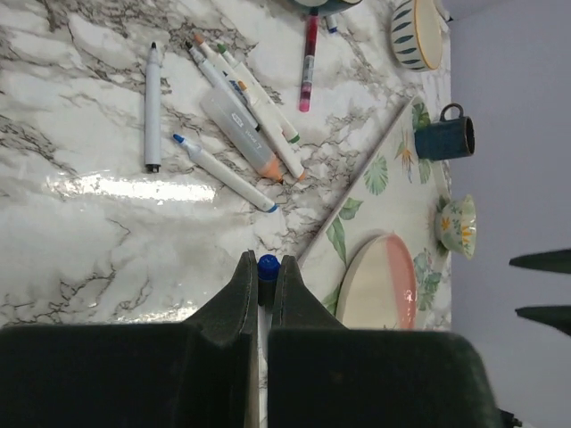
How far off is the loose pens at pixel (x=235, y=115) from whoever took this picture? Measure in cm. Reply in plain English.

About 27.5 centimeters.

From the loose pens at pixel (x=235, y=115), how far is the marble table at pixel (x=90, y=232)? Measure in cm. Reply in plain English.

Best guess: 13.6 centimeters.

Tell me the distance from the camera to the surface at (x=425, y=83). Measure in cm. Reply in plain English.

The surface at (x=425, y=83) sits about 64.4 centimeters away.

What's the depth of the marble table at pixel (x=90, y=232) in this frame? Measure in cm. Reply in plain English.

20.7 centimeters, roughly.

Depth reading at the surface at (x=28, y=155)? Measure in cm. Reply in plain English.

About 18.4 centimeters.

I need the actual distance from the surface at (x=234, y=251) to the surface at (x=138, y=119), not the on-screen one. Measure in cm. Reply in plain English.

Around 12.5 centimeters, point to point.

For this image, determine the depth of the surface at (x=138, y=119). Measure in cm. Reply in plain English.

It's roughly 23.0 centimeters from the lens.

